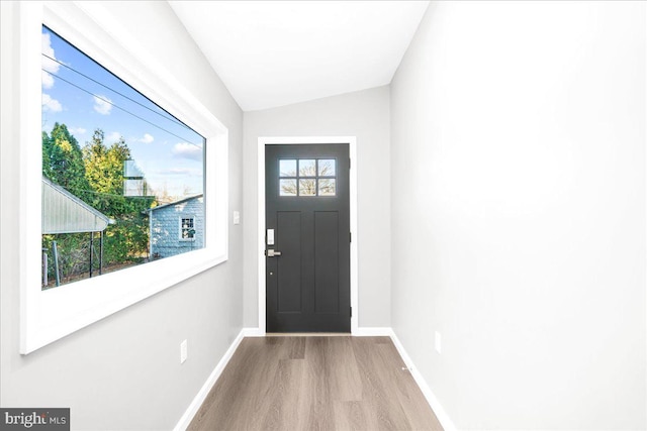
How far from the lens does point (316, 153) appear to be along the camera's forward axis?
335 centimetres

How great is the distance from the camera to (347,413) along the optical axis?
2.00m

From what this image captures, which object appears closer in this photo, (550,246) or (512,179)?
(550,246)

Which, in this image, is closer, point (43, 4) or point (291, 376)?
point (43, 4)

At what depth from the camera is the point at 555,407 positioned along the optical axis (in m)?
1.00

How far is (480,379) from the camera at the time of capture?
4.72 ft

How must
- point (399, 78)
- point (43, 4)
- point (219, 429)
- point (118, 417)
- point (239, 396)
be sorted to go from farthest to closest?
point (399, 78), point (239, 396), point (219, 429), point (118, 417), point (43, 4)

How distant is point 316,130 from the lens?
131 inches

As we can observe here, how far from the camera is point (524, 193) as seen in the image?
114 centimetres

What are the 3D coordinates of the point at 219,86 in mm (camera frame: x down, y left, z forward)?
(-1071, 858, 2580)

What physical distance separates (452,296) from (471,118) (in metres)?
0.95

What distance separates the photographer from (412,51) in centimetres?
244

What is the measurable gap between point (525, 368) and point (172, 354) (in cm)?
170

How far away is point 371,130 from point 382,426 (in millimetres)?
2621

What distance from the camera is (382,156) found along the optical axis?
3.32 meters

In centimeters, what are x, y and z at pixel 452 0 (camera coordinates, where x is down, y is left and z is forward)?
(-117, -70, 169)

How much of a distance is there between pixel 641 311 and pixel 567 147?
0.48 metres

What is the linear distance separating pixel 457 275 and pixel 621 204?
37.9 inches

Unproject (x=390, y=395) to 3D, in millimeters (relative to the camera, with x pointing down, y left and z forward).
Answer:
(1269, -474, 2199)

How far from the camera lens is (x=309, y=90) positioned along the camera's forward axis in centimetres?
308

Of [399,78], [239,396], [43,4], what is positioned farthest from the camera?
[399,78]

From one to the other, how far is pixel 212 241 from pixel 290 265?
96 centimetres

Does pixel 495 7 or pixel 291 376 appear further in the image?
pixel 291 376
